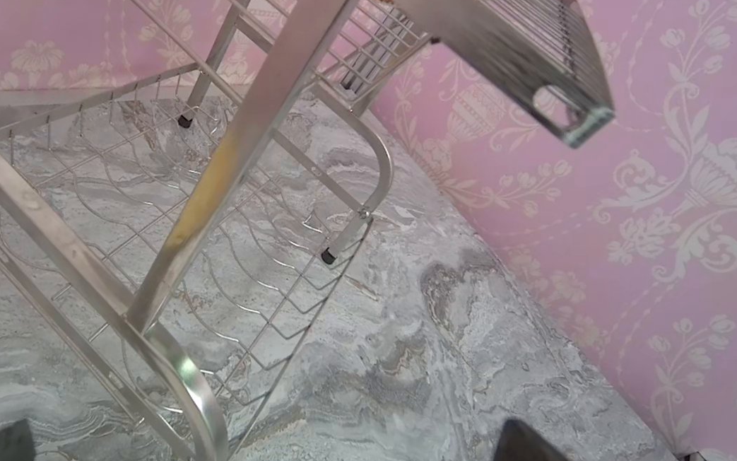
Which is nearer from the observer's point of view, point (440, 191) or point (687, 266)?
point (687, 266)

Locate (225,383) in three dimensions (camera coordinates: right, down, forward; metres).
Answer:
(-0.117, 0.114, 0.380)

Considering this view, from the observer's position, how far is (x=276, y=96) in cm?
13.2

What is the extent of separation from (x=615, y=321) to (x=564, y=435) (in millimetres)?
250

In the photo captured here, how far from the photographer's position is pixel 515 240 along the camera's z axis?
86.5 cm

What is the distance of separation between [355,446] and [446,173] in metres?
0.557

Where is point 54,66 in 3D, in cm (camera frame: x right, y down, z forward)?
(-33.3, -16.2, 43.6)

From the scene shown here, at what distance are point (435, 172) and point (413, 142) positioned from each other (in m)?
0.065

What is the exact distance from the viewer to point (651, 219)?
2.512ft

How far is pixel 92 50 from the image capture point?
0.456 m

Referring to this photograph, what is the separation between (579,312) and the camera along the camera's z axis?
844 millimetres

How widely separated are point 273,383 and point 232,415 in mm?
45

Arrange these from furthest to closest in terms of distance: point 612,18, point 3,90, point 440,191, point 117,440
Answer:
point 440,191 > point 612,18 > point 3,90 > point 117,440

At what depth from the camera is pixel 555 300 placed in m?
0.854

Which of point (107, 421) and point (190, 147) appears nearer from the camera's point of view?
point (107, 421)

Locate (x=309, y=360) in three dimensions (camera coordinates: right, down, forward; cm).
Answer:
(-5.9, 11.2, 45.7)

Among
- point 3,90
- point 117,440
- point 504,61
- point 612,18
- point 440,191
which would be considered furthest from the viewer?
point 440,191

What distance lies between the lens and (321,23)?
0.386 feet

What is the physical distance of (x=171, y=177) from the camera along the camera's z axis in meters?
0.476

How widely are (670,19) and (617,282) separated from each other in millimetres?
346

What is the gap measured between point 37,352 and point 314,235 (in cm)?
32.0

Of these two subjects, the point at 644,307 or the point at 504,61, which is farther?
the point at 644,307

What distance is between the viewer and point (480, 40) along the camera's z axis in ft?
0.394
